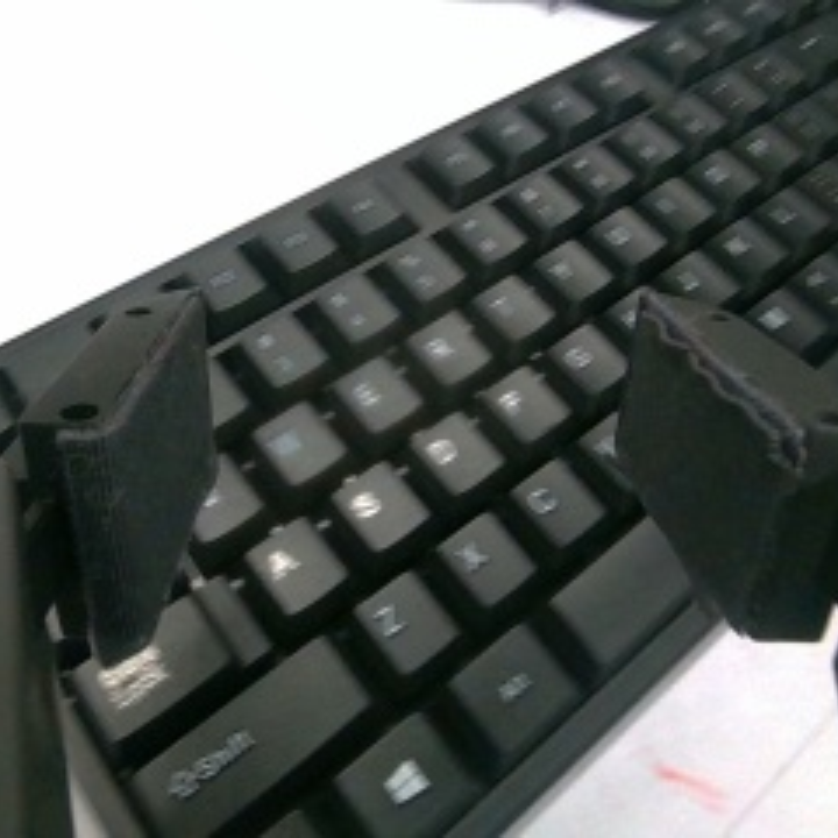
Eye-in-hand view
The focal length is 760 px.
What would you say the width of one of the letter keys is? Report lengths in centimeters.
1.2 centimeters
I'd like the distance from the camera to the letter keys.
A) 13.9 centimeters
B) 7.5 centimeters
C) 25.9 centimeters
A)
